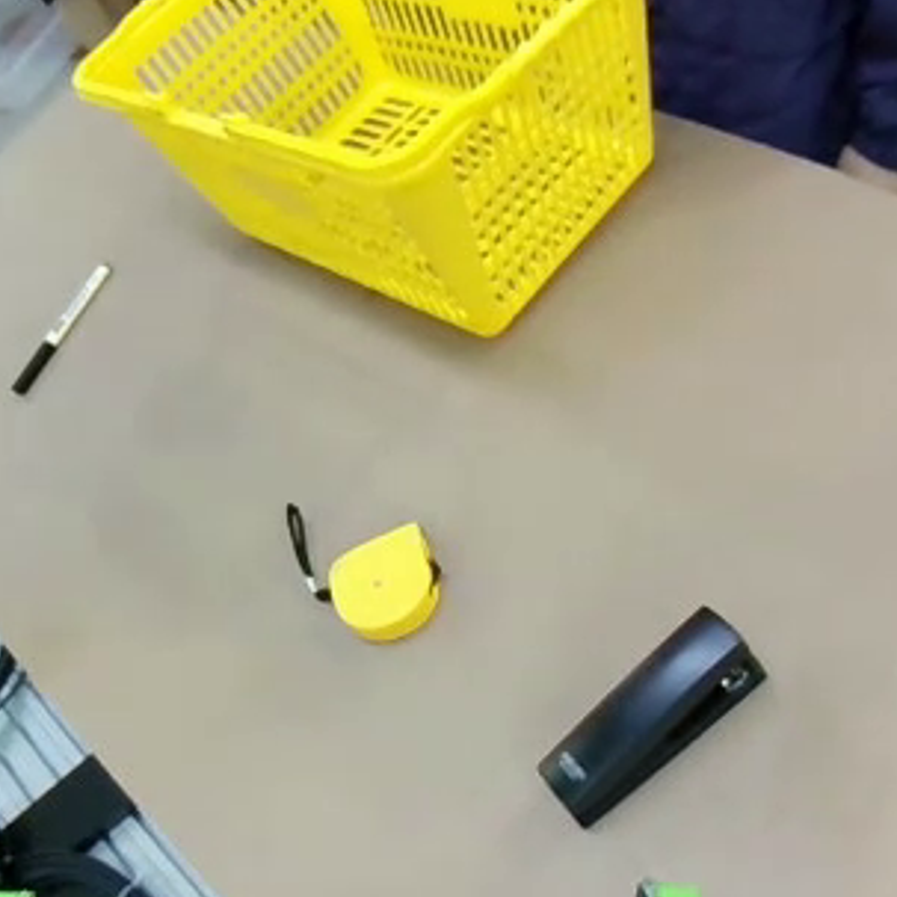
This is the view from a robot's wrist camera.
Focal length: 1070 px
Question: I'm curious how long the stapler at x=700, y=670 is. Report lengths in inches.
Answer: The longest measurement of the stapler at x=700, y=670 is around 4.4 in.

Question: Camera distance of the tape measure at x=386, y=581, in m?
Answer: Relative to the camera, the tape measure at x=386, y=581 sits at a depth of 0.593 m.

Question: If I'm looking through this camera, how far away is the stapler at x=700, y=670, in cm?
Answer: The depth of the stapler at x=700, y=670 is 46.7 cm.

